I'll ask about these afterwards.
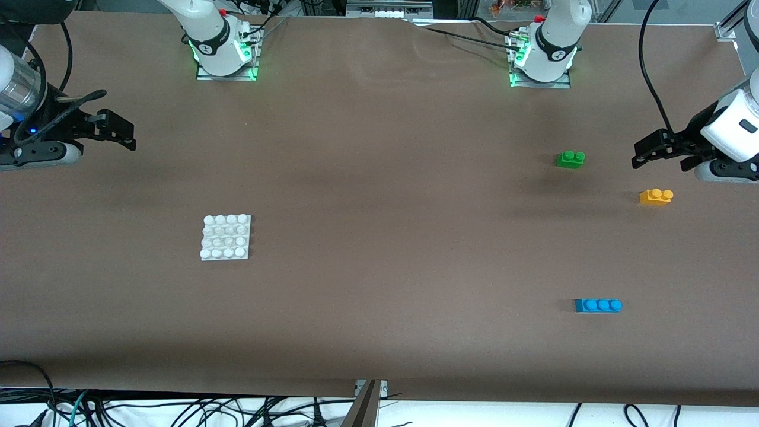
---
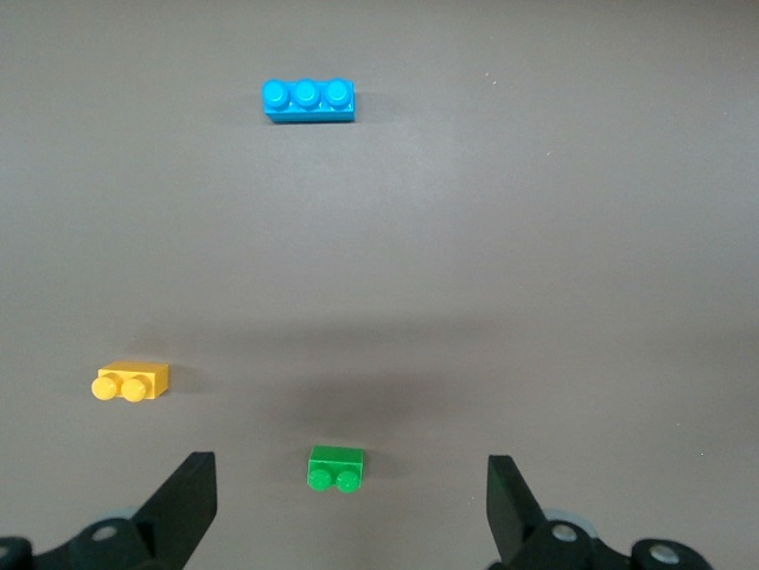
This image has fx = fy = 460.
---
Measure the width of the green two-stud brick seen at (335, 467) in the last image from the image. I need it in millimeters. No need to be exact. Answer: My estimate is 64 mm.
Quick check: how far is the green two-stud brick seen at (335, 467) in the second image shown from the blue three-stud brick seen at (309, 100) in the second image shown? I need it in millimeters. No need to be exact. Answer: It comes to 402 mm.
